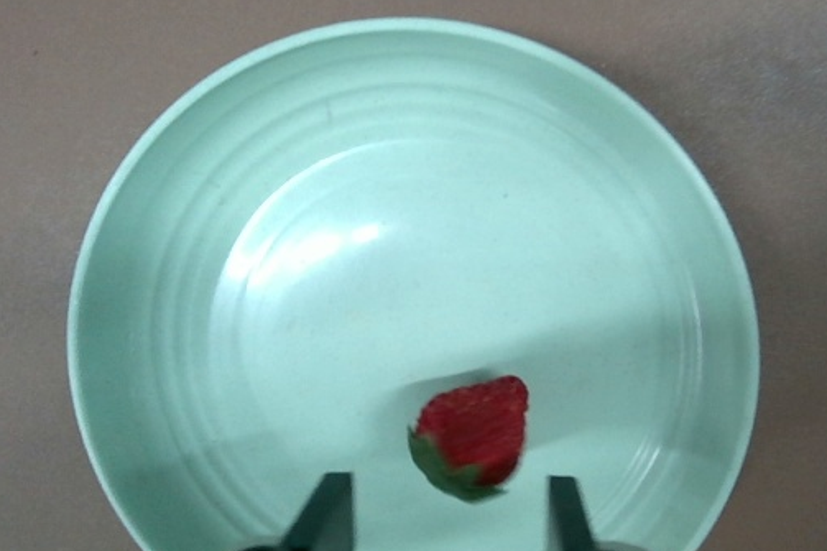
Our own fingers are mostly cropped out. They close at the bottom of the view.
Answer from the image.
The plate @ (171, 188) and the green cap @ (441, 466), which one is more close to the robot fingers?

green cap

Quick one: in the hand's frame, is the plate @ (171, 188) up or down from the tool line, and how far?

0.090 m up

